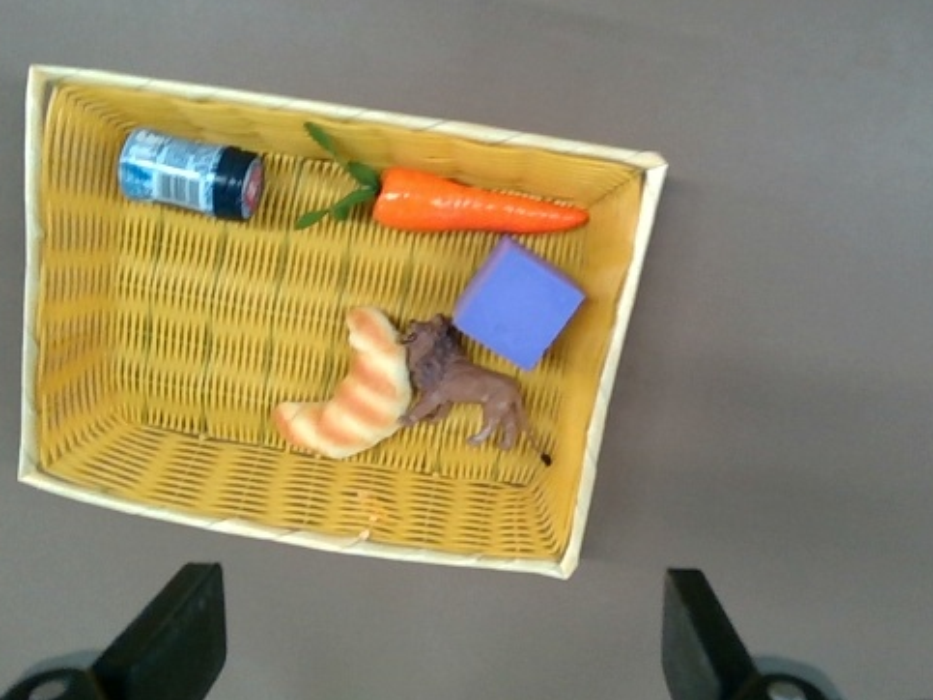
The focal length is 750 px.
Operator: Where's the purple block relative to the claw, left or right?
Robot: right
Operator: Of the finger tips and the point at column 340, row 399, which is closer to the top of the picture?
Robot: the point at column 340, row 399
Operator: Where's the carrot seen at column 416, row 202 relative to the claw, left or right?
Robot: left
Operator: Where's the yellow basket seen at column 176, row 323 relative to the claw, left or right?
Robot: left
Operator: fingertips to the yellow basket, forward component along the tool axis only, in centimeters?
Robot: 38.6 cm
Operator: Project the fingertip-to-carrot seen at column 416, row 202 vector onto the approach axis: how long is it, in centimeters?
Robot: 34.2 cm
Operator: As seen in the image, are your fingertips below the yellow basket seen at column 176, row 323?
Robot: yes
